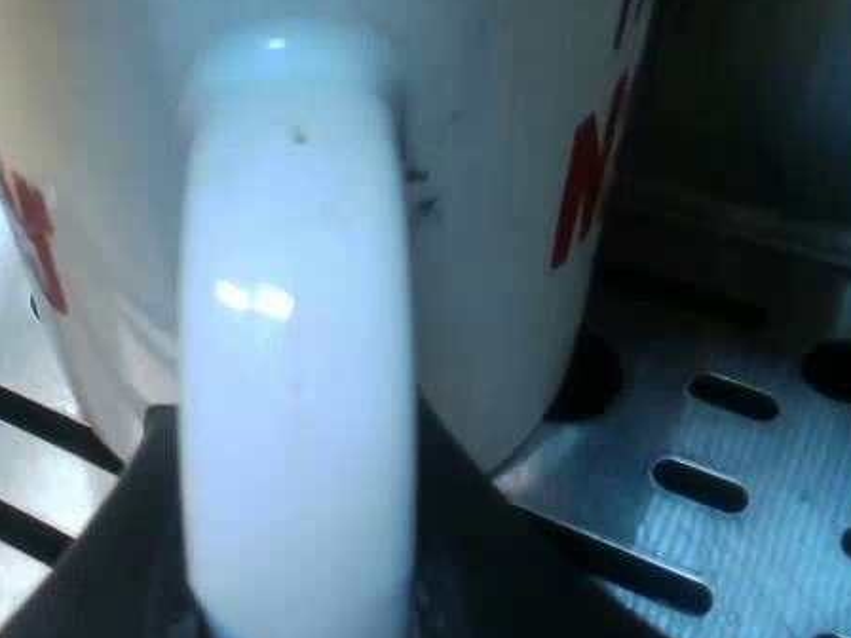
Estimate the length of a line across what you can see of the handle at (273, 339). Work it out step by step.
Real span ~ 1.6 cm
Endpoints: (181, 339), (411, 339)
Apparent span = 411 - 181 = 230 px
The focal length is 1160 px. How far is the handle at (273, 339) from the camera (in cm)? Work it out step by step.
Distance = focal length * real span / apparent span = 1160 * 1.6 / 230 = 8.1 cm
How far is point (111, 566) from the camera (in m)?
0.077
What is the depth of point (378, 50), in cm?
10.1
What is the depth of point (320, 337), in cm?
7.9
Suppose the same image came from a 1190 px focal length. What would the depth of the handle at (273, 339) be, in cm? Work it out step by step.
Distance = focal length * real span / apparent span = 1190 * 1.6 / 230 = 8.3 cm
